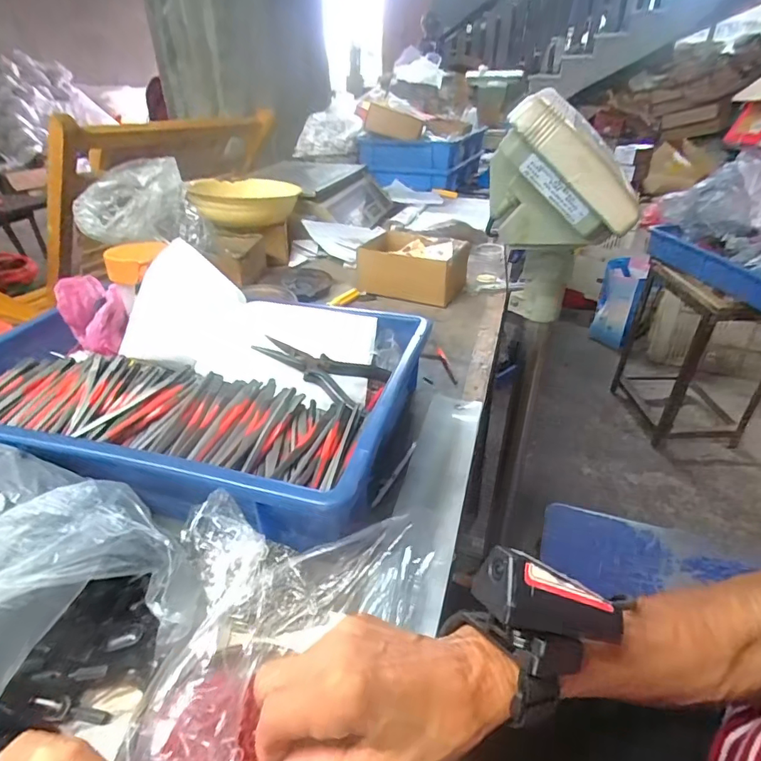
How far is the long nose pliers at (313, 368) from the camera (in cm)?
50.0
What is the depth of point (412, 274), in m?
0.718
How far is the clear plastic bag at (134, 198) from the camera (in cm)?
69.0
